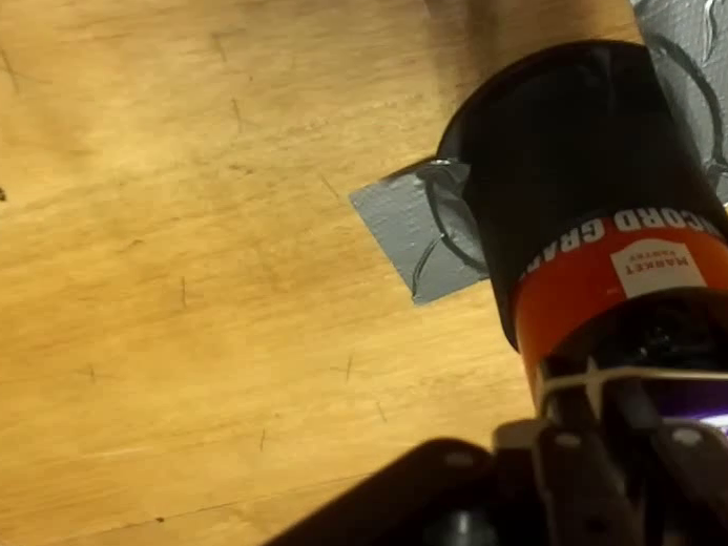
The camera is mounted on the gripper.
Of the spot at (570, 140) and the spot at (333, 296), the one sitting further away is the spot at (333, 296).
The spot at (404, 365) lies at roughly 365 mm from the camera.
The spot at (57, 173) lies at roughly 278 mm from the camera.
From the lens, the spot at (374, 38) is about 249 mm away.
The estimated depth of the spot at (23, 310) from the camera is 323 mm.
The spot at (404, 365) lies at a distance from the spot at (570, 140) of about 159 mm.
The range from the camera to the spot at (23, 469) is 399 mm.
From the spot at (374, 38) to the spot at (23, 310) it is 181 mm.
